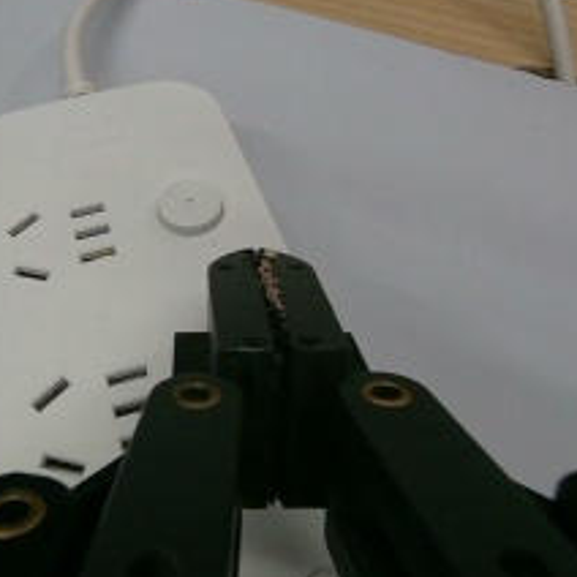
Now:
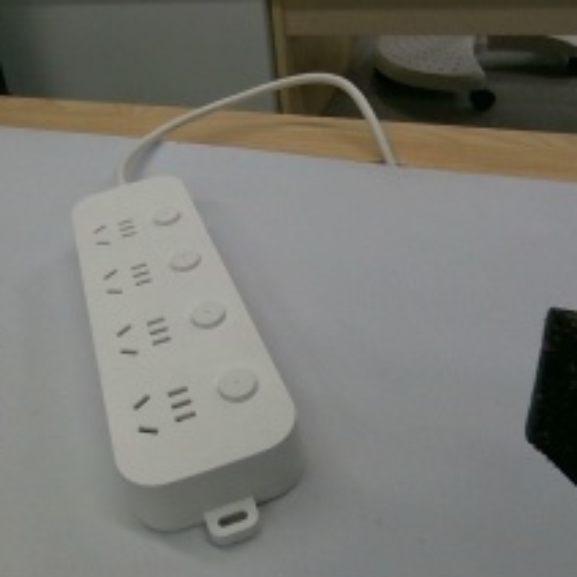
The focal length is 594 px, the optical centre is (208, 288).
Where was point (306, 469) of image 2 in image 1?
out of view
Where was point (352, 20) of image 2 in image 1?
out of view
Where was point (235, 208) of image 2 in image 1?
[305, 152]
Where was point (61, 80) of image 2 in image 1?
out of view
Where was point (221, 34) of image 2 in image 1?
out of view
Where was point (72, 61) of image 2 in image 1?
out of view
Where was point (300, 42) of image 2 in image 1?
out of view
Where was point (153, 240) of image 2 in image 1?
[155, 278]
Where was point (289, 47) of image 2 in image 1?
out of view
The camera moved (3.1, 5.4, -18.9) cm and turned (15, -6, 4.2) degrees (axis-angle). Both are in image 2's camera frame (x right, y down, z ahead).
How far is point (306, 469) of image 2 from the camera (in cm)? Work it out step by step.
Same point in image 1: out of view, so can't triangulate
Depth ~ 22.8 cm
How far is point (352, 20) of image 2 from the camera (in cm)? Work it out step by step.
Same point in image 1: out of view, so can't triangulate
Depth ~ 134.9 cm
